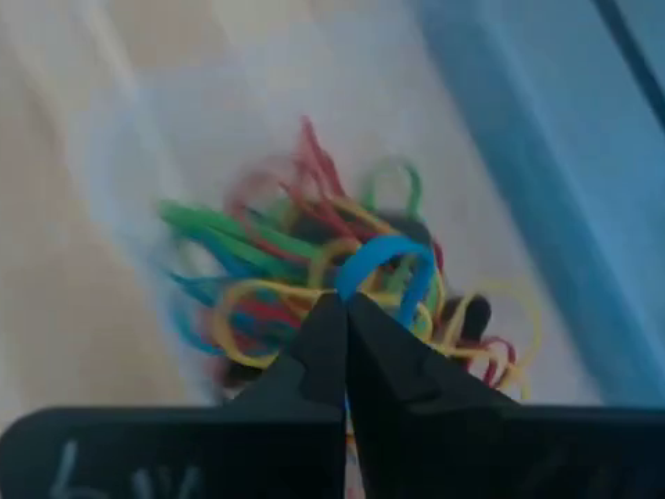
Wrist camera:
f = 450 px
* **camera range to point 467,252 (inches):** 9.3
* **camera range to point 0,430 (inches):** 6.5
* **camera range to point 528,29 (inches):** 10.5
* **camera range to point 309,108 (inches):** 8.7
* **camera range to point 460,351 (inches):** 7.9
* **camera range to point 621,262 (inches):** 10.2
